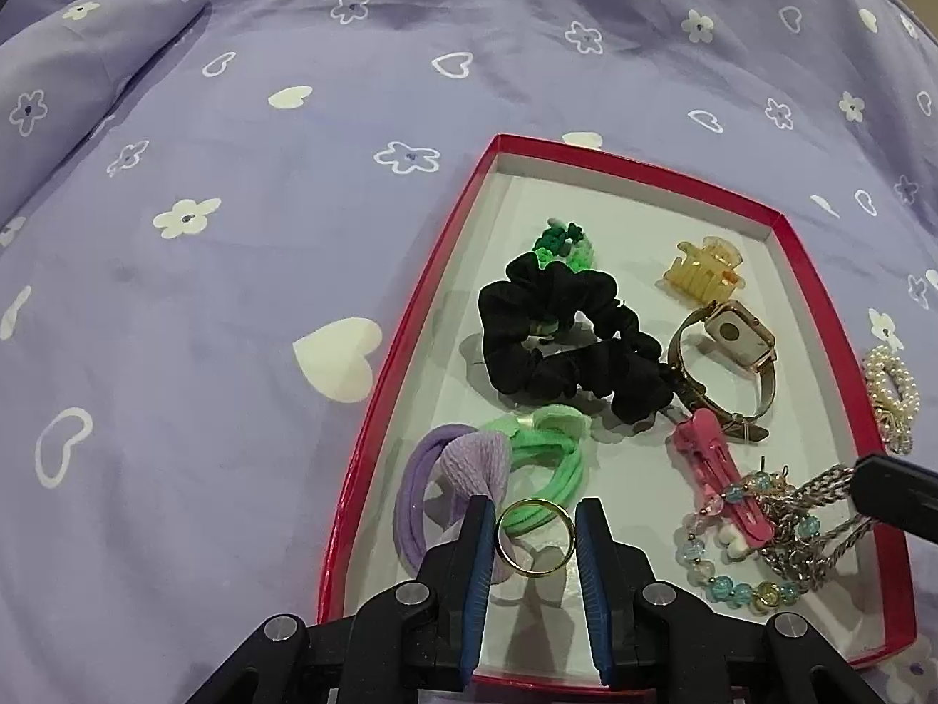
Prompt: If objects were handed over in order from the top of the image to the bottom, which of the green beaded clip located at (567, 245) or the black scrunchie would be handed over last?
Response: the black scrunchie

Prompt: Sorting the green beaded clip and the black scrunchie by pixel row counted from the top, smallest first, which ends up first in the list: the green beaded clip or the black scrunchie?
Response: the green beaded clip

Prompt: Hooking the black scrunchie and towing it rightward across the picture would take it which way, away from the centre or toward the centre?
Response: away from the centre

